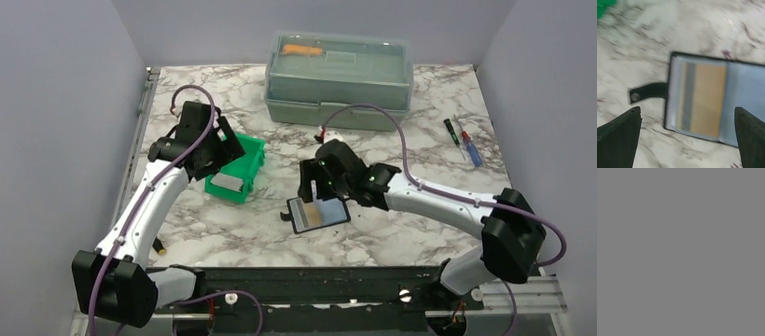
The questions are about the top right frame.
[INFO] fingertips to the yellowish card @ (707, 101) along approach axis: 5.8 centimeters.
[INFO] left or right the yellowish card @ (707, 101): Right.
